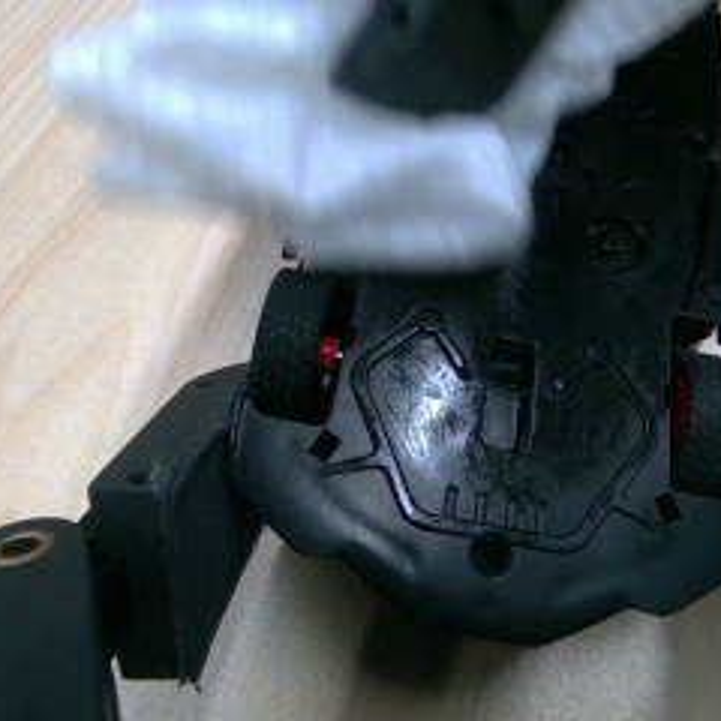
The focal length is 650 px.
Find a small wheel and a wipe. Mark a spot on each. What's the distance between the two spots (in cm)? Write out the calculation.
Small wheel: at (295, 355), depth ≈ 7.9 cm
Wipe: at (389, 187), depth ≈ 8.1 cm
Offset in the image plane ≈ 2.4 cm
Depth offset = 8.1 - 7.9 = 0.2 cm
Total distance = √(offset in the image plane² + depth offset²) = √(2.4² + 0.2²) = 2.4 cm
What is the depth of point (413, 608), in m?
0.070
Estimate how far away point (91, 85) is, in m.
0.071
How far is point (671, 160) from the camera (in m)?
0.093
